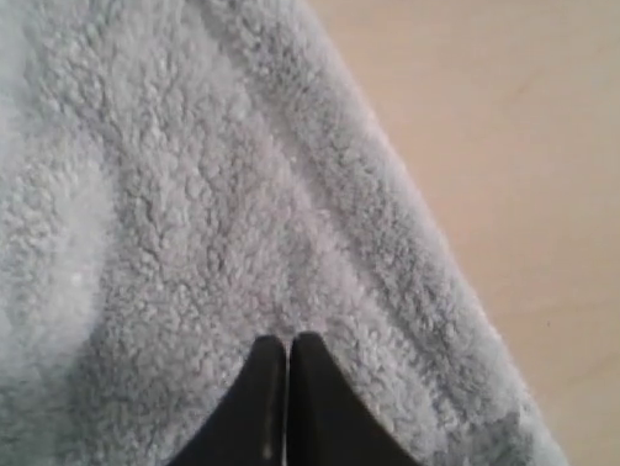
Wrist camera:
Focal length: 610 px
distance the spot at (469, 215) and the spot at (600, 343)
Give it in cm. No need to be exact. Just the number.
4
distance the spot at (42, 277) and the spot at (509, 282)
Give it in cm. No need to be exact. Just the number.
10
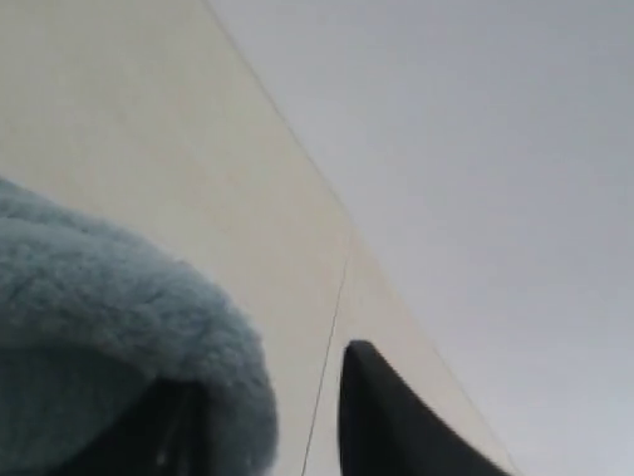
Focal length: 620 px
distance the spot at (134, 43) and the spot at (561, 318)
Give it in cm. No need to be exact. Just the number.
59
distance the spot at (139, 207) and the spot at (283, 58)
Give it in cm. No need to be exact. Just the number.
21
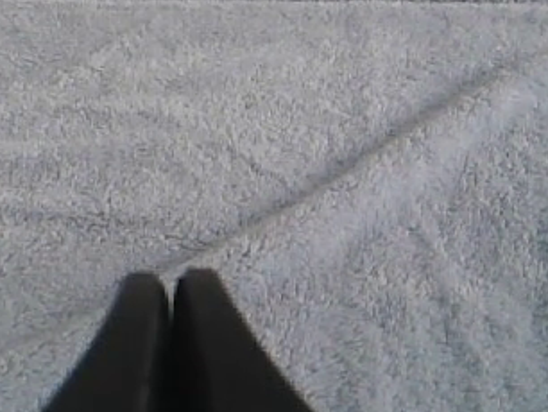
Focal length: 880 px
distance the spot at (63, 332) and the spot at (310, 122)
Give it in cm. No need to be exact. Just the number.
15
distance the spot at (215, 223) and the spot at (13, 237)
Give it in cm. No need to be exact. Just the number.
8
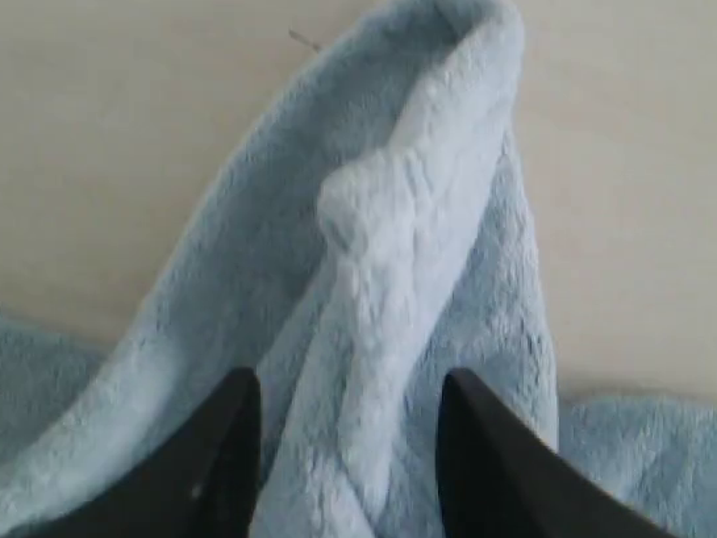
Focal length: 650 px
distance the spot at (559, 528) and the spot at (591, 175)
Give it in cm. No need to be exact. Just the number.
17
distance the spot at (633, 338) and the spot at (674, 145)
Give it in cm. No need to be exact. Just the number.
7
